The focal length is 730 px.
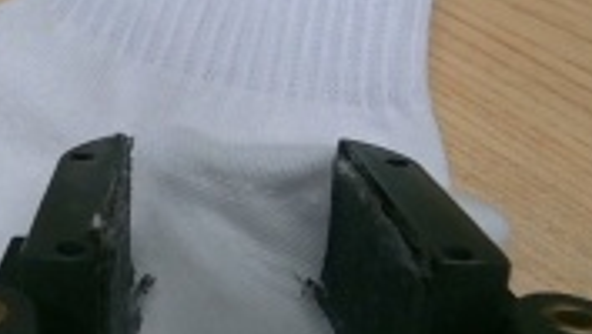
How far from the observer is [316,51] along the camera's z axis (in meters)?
0.13

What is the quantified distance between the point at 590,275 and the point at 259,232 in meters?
0.06

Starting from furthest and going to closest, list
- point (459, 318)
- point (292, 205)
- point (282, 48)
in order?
point (282, 48) > point (292, 205) > point (459, 318)

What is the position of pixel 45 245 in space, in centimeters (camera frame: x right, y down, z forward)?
(-2.5, 0.8, 6.8)

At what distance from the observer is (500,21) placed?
5.67 inches

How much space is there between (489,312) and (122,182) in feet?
0.14

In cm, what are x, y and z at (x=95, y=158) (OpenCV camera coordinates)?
(-2.5, -0.1, 8.7)

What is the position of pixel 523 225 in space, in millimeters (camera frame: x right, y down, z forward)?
(35, 9, 123)

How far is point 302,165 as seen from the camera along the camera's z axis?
0.332 feet

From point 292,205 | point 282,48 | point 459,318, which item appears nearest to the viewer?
point 459,318

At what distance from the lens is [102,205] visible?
0.251 ft

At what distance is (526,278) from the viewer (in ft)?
0.39

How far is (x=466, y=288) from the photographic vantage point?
0.07 m

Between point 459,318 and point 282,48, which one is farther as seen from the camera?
point 282,48

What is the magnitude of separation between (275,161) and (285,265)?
1.5cm

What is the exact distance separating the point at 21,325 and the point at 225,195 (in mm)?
42

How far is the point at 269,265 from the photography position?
9.7 cm

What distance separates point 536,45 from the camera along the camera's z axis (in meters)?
0.14

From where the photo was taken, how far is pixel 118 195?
0.08m

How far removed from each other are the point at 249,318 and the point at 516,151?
56 millimetres

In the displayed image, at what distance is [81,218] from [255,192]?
0.03m

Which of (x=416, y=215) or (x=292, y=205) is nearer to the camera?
(x=416, y=215)

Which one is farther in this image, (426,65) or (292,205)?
(426,65)
